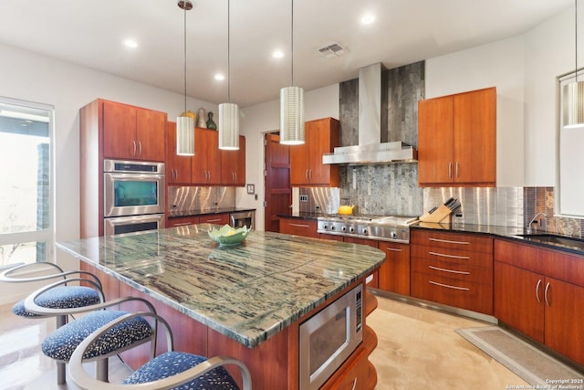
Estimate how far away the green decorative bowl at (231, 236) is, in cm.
203.1
